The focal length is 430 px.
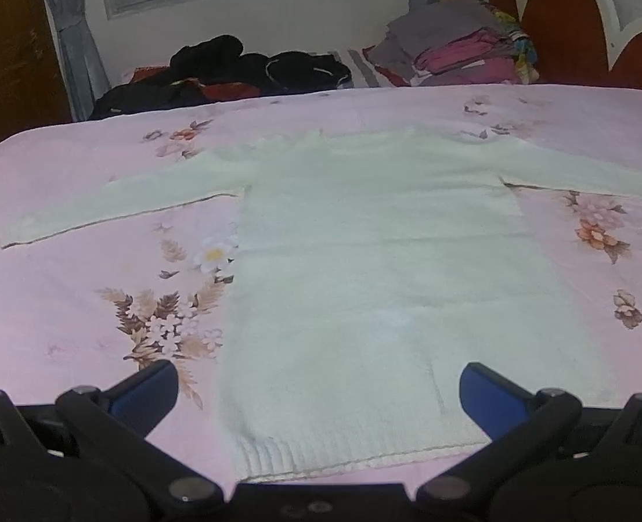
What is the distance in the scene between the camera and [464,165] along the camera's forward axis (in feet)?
2.042

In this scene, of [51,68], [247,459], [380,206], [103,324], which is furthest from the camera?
[51,68]

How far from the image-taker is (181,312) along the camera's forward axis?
430 millimetres

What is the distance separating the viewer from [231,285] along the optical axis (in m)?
0.457

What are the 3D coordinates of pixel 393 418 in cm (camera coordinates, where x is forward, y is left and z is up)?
(33.1, -5.8, -12.8)

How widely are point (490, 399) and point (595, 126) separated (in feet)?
2.841

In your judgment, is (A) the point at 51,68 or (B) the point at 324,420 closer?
(B) the point at 324,420

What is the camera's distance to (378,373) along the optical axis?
36.6 centimetres

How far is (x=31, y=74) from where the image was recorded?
6.122 ft

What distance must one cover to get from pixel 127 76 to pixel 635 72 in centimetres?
218.2

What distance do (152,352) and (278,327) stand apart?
126 millimetres

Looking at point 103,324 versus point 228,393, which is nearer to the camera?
point 228,393

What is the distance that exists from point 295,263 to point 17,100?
245.3cm

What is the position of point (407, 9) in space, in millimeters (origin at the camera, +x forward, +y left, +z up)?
(1999, -457, 1344)

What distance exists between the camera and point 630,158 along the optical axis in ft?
2.107

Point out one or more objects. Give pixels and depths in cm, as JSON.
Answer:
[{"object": "sweater", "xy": [390, 275], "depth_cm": 45.6}]

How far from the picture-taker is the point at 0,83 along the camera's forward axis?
184.6 cm

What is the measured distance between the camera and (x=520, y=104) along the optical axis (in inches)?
31.77
